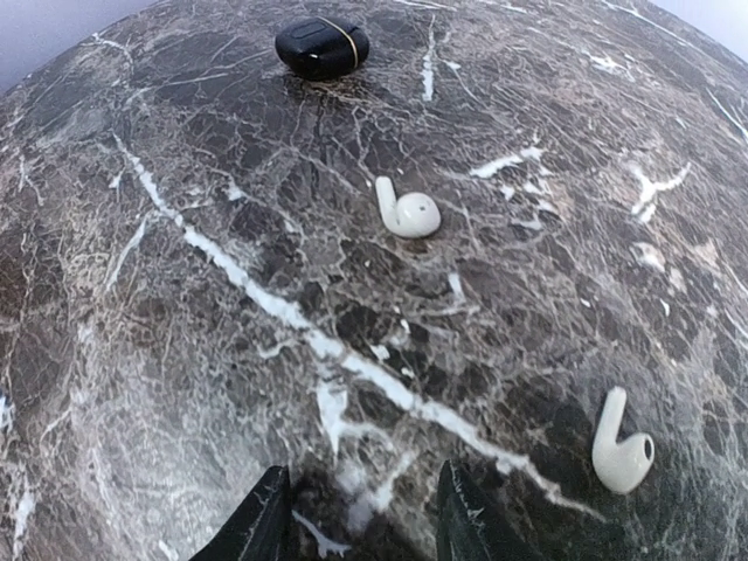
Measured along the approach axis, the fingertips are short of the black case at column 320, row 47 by 15.2 cm.
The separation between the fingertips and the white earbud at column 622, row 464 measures 7.0 cm.
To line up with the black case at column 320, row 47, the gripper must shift left.
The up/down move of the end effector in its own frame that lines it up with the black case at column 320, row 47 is 11.7 cm up.
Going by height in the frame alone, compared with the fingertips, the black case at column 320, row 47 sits higher.
